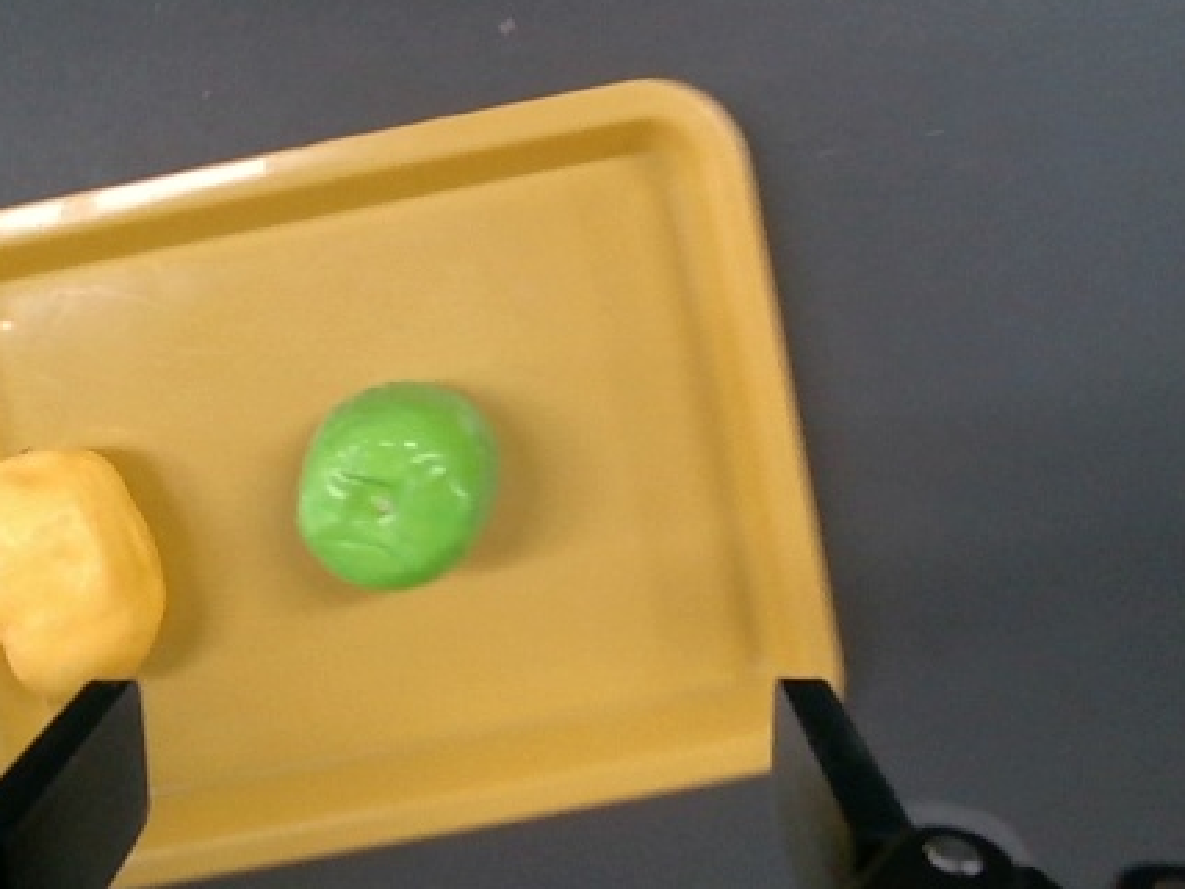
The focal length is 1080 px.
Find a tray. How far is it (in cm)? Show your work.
Pixel: (552, 258)
Edges: (290, 151), (424, 833)
Apparent size = sqrt((424 - 290)**2 + (833 - 151)**2) = 695 px
Real size ~ 25.8 cm
Depth = focal length * real size / apparent size = 1080 * 25.8 / 695 = 40.1 cm
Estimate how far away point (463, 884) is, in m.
0.429
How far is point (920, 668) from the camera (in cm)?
42.7
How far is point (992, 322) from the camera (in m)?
0.420
